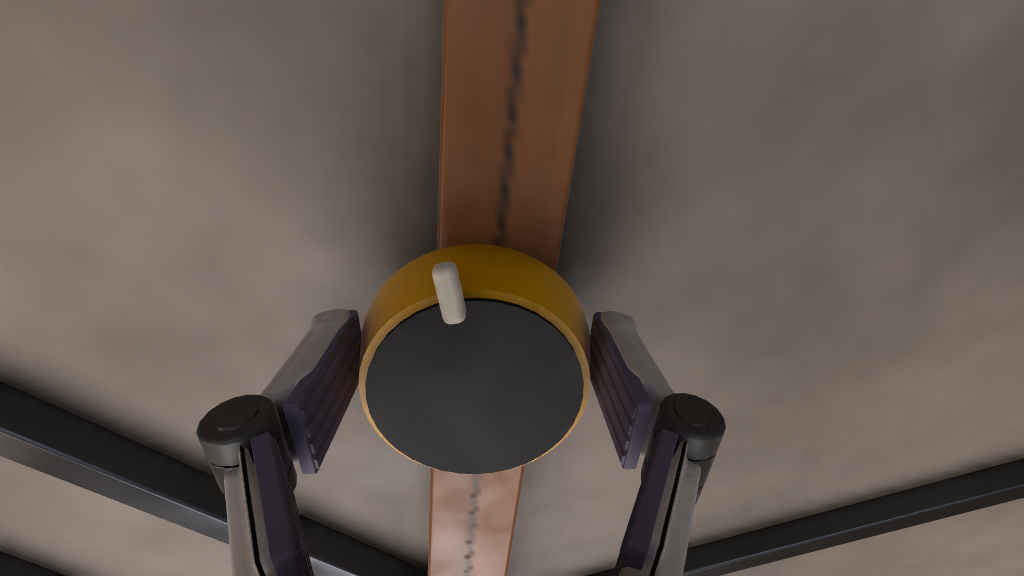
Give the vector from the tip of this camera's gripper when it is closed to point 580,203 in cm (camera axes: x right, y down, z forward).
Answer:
(3.7, -5.2, 1.5)

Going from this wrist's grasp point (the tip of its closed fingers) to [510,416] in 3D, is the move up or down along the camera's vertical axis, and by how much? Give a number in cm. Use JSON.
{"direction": "down", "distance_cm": 1.9}

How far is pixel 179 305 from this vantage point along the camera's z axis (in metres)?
0.161

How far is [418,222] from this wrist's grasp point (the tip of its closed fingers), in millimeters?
53

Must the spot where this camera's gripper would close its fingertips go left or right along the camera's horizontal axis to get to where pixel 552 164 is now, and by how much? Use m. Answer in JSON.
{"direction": "right", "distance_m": 0.024}

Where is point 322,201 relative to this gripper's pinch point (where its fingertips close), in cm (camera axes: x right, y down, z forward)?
(-5.6, -5.2, 1.0)

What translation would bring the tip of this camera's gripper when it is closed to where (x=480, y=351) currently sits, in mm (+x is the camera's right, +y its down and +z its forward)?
(3, -3, -18)

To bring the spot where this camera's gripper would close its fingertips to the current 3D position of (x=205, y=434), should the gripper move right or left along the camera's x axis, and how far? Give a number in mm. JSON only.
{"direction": "left", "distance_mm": 52}

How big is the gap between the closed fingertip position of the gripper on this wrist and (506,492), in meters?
0.082

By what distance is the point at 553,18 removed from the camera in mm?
104

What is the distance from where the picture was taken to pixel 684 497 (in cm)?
8.4

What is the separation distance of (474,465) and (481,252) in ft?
0.233

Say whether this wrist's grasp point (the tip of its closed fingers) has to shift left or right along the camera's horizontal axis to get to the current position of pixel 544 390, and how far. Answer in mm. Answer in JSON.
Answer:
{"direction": "right", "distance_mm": 21}

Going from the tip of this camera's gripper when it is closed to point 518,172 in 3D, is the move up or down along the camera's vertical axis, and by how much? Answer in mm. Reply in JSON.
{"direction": "up", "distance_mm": 56}

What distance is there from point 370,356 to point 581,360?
6.2cm

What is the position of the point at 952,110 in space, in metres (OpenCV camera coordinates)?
(0.152, -0.061, 0.140)

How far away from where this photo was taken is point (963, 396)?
206mm

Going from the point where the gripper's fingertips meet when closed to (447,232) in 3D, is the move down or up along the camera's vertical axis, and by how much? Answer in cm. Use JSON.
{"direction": "up", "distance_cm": 3.9}

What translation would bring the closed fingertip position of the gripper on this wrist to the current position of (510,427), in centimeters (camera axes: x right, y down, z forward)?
(1.1, 2.3, -0.6)

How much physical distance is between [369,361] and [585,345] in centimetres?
6.5
